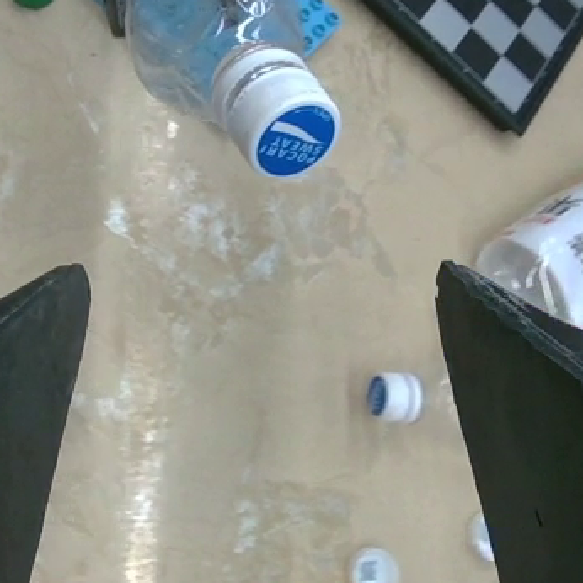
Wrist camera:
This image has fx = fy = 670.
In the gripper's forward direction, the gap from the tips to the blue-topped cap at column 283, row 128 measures 5 centimeters.
